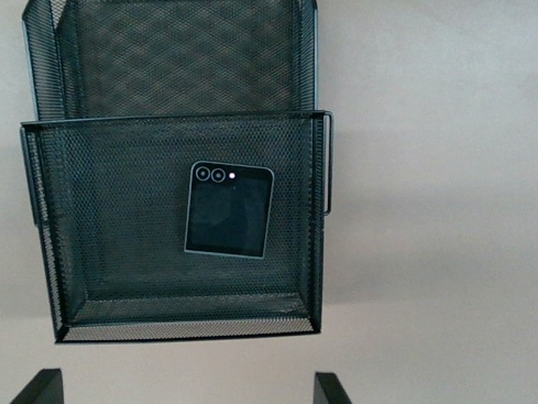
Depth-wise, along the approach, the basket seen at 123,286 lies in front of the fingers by 37 centimetres.
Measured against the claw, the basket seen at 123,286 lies left.
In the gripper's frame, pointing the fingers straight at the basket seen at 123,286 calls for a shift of 11 centimetres left and 6 centimetres down.
